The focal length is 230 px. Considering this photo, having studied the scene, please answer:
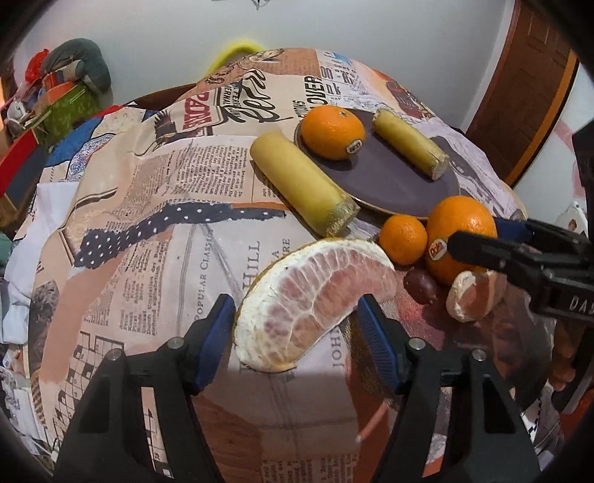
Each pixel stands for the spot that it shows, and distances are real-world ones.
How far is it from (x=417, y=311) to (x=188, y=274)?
15.1 centimetres

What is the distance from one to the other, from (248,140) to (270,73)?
33.7 cm

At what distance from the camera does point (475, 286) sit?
0.103m

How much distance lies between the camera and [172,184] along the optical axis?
17.4 centimetres

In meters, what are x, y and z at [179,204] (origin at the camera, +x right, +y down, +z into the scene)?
(-0.090, -0.026, 0.156)

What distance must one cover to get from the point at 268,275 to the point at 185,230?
0.231 feet

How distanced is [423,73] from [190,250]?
2.014 metres

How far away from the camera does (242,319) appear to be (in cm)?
10.8

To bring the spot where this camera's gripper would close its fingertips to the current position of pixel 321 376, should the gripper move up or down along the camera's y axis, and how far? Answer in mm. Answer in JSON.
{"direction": "down", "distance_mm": 38}

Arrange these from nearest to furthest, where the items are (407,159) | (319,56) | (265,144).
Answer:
(265,144) → (407,159) → (319,56)

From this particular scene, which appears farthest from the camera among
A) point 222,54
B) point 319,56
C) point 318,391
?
point 222,54

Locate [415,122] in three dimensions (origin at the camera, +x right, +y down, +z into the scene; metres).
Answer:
(0.221, -0.220, 0.349)

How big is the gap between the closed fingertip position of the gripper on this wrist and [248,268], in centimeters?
3.6

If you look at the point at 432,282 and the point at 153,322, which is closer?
the point at 153,322

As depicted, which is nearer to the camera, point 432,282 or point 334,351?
point 334,351

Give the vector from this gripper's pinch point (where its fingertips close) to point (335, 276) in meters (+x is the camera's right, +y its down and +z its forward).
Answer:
(0.022, -0.014, -0.002)

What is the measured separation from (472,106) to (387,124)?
234.9 centimetres

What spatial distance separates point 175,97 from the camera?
63.5 cm

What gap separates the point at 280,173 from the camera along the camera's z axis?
0.554 ft

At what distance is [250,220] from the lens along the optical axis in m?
0.159

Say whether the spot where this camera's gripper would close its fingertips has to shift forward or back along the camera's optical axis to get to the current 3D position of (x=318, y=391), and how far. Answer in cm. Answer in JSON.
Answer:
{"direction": "back", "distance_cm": 2.9}

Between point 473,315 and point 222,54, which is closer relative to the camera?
point 473,315

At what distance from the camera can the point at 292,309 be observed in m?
0.115

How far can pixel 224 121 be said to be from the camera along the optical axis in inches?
9.46

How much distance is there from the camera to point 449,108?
60.64 inches

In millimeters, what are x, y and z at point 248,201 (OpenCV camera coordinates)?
(-38, -29, 172)

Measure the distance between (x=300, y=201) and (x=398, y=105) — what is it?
422 millimetres
